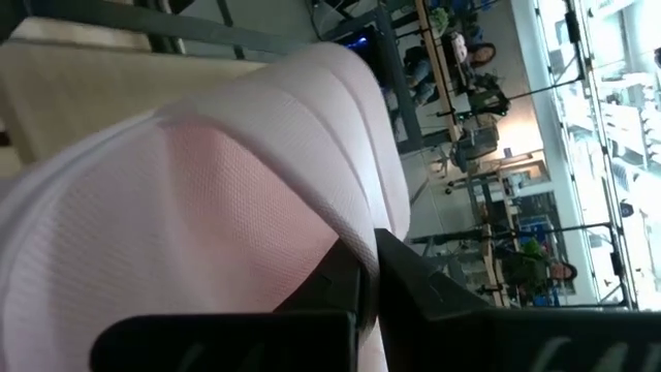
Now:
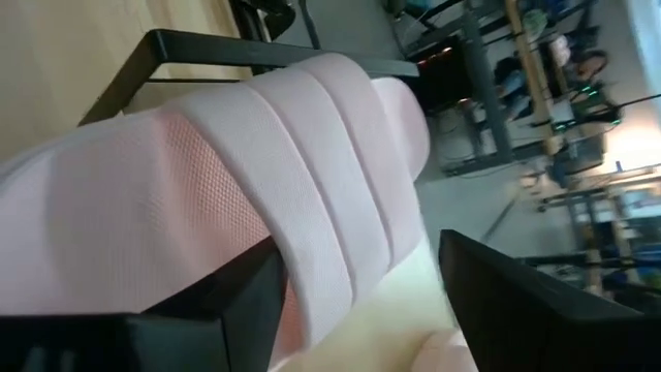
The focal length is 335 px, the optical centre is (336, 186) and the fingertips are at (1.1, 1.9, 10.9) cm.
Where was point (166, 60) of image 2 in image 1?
[30, 13]
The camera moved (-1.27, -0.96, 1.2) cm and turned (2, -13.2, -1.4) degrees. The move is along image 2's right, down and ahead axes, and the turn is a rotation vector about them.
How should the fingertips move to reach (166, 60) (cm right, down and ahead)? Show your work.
In image 1: (30, 13)
Lens distortion: small
Corrected for the turn = (30, 13) rotated by (-2, 13.2, 1.4) degrees = (155, 47)
Shift in y = 47 - 60 = -13 px
Pixels from centre = 47 - 186 = -139 px
Depth = (focal length * move down - pixels from centre * move ahead) / shift = (335 * (-0.96) - (-139) * 1.2) / (-13) = (-321.6 - (-166.8)) / (-13) = -154.8 / (-13) = 11.9 cm
Right of the camera = (x - centre x) * depth / focal length = (166 - 336) * 11.9 / 335 = -6.0 cm
Down from the camera = (y - centre y) * depth / focal length = (60 - 186) * 11.9 / 335 = -4.5 cm
Offset = (right, down, depth) - fingertips = (-6.0, -4.5, 11.9) - (1.1, 1.9, 10.9) = (-7.1, -6.4, 1.0) cm
If I closed now, would that point be between the fingertips? no
